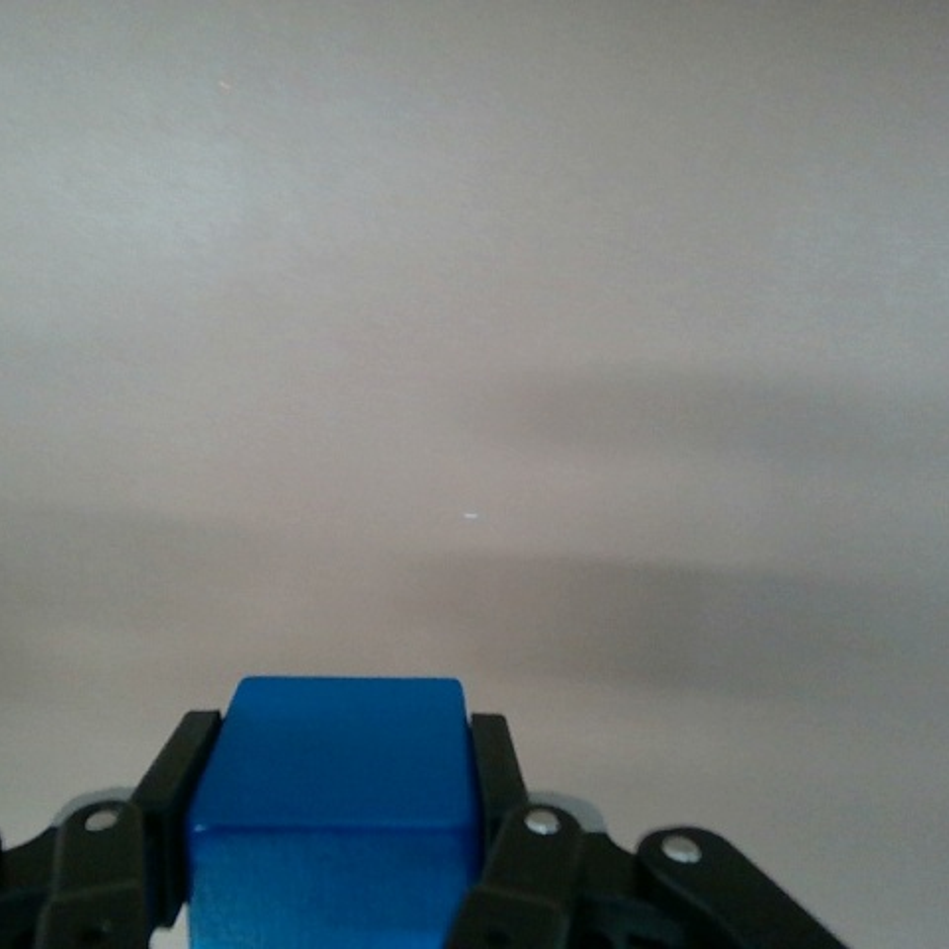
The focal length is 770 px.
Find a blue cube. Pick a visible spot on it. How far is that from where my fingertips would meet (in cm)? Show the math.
Where the fingertips would meet: at (350, 756), depth: about 16.4 cm
Blue cube: at (335, 801), depth: about 12.3 cm
Ahead = object depth - fingertip depth = 12.3 - 16.4 = -4.1 cm
Right of the fingertips: about 0.0 cm
Down from the fingertips: about -0.7 cm
Total distance = sqrt(ahead^2 + right^2 + down^2) = sqrt((-4.1)^2 + 0.0^2 + (-0.7)^2) = 4.2 cm
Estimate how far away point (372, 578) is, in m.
0.363
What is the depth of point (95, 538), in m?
0.375
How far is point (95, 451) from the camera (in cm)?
36.4
